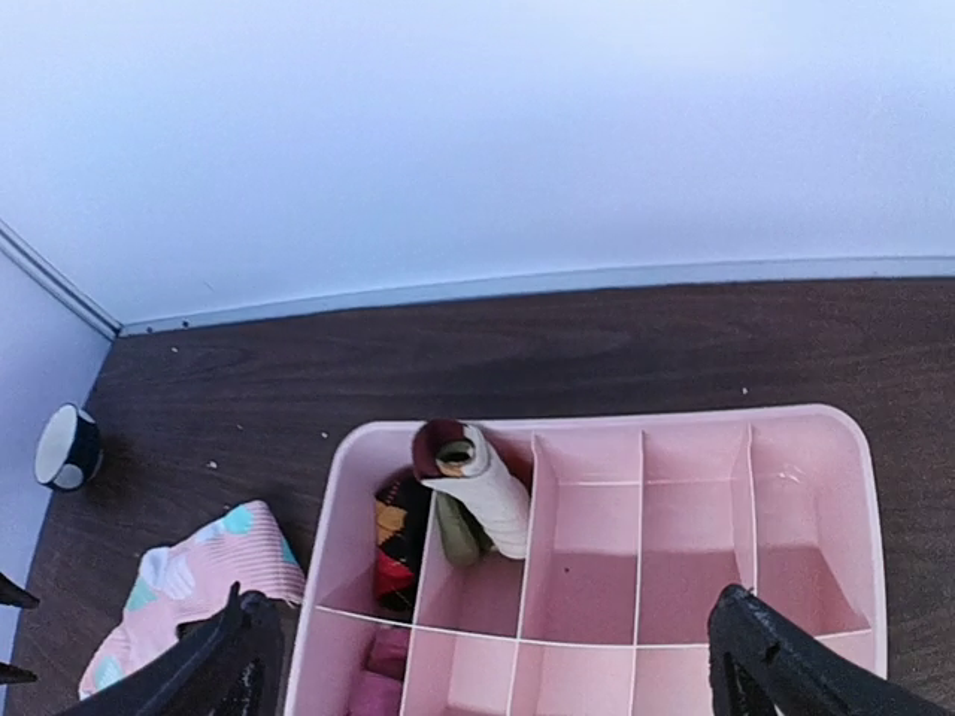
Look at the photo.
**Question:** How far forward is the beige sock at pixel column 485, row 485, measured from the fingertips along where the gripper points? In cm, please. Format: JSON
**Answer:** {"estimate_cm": 14.8}

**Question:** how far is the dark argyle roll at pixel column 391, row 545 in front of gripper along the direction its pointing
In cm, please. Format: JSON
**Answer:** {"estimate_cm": 17.0}

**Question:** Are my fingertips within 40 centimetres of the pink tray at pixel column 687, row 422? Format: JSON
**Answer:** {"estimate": true}

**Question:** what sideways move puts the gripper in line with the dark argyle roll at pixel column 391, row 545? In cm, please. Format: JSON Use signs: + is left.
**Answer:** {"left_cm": 6.2}

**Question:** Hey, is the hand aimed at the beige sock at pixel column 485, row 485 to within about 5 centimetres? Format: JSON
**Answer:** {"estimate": false}

